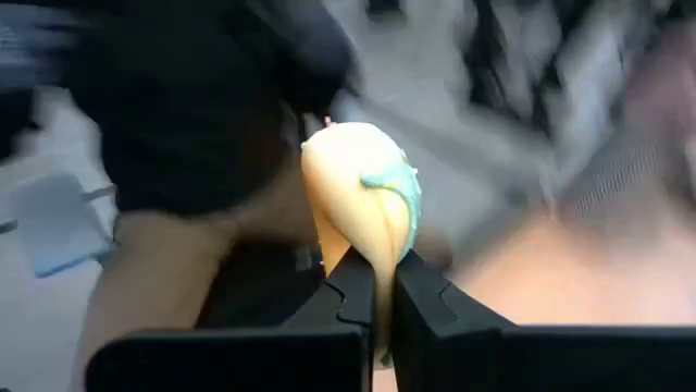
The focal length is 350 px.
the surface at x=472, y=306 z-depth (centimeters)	6.5
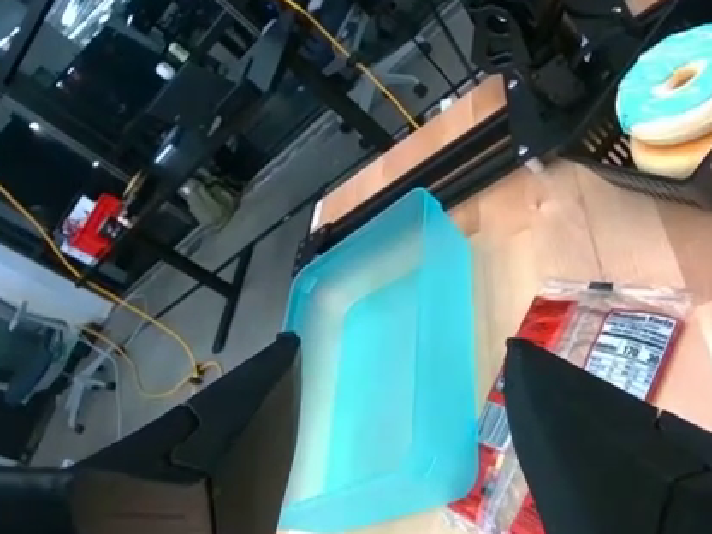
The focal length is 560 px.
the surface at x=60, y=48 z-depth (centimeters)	344.8
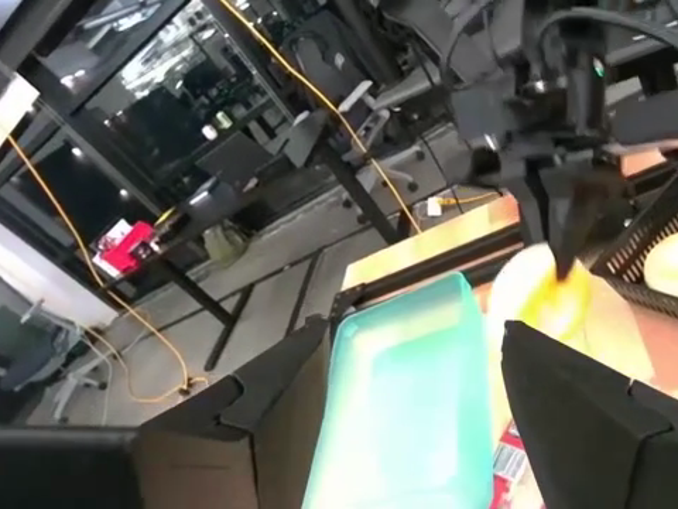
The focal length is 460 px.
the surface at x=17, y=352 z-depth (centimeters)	372.3
